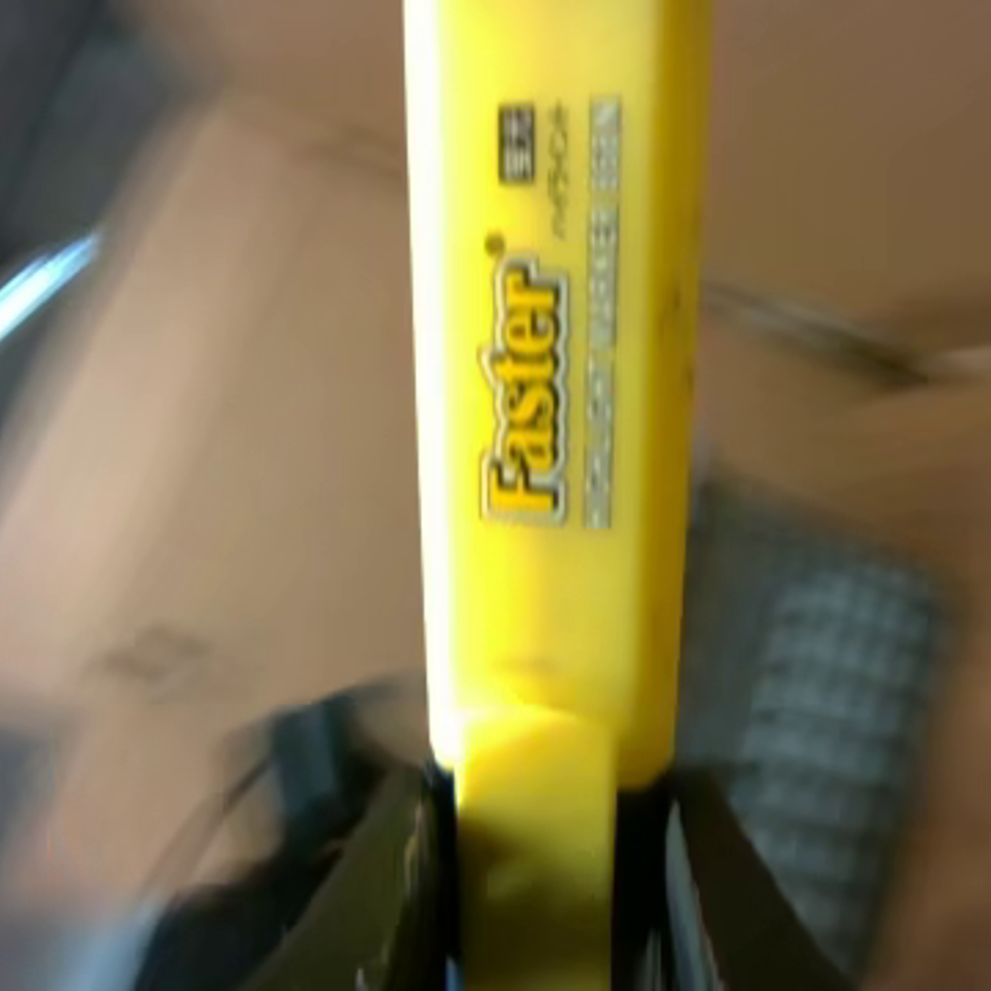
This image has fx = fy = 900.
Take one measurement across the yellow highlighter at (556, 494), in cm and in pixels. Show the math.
Real size ≈ 2.4 cm
Edge pixels: (422, 494), (686, 494)
Apparent size = 686 − 422 = 264 px
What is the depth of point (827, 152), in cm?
70.9
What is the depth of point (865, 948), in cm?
65.2
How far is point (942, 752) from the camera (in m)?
0.696
